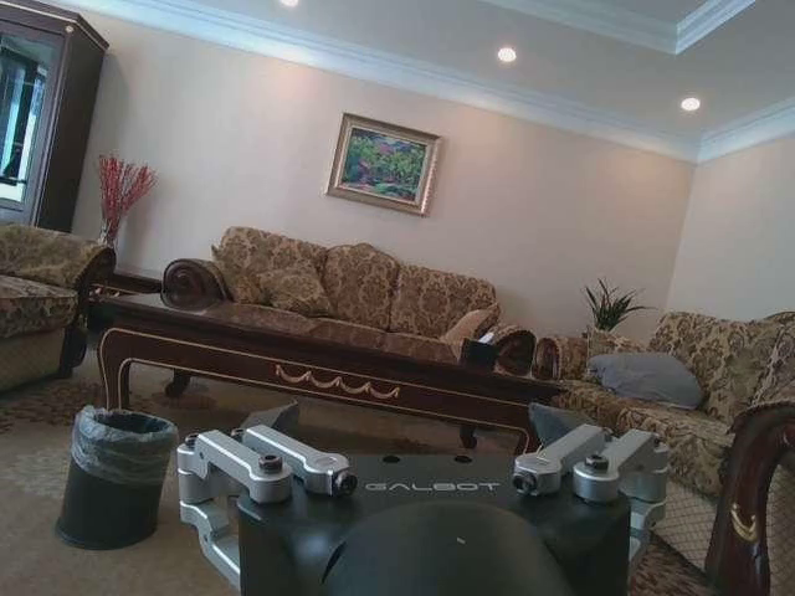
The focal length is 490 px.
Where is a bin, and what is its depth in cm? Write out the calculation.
Pixel: (114, 476)
Opposite edges: (105, 549), (129, 411)
Span in the image = sqrt((129 - 105)^2 + (549 - 411)^2) = 140 px
Real span ≈ 33.8 cm
Depth = focal length * real span / span in the image = 490 * 33.8 / 140 = 118.3 cm
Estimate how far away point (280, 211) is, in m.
3.754
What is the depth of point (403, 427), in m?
2.697
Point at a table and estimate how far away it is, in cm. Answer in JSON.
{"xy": [311, 360], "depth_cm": 174.9}
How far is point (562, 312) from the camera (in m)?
3.983
